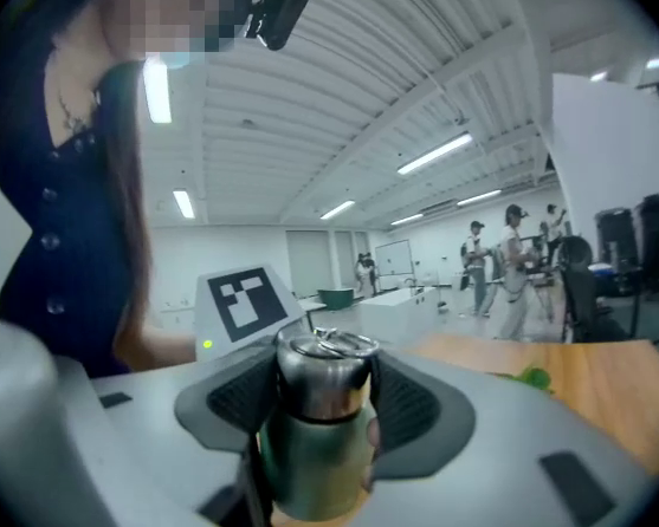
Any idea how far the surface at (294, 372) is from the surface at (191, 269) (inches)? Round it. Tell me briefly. About 187 in, straight-line.
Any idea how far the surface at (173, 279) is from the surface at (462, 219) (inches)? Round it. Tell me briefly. About 306 in, straight-line.
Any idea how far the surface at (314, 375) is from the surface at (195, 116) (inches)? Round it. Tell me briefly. About 84 in, straight-line.
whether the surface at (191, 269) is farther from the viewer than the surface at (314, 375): Yes.
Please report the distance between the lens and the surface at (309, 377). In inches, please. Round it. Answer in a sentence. It's about 3 in away.
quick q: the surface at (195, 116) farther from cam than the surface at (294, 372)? Yes.
